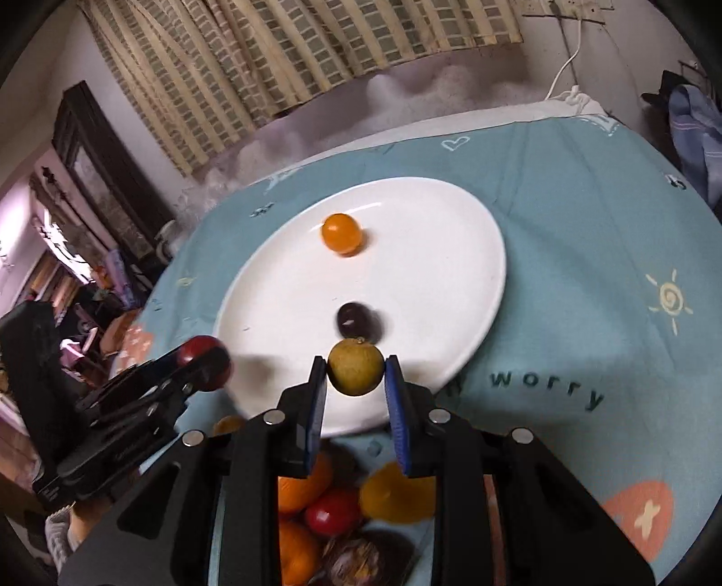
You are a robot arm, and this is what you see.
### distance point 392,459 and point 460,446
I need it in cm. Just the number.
9.6

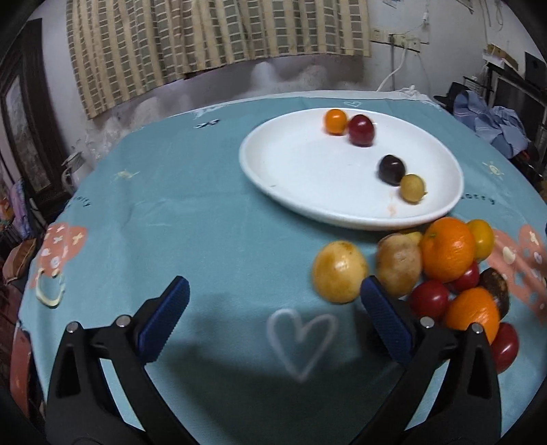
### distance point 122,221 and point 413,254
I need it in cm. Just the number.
27.6

